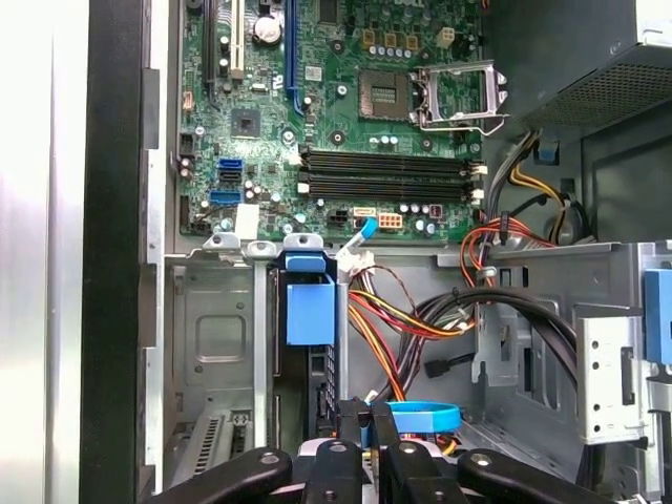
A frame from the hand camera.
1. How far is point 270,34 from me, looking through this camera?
12.7 in.
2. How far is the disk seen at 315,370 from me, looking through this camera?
7.3 in.
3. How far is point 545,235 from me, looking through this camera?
14.9 in.
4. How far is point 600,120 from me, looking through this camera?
13.0 in.
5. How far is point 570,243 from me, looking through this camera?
14.6 in.
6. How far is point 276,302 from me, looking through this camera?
7.3 in.
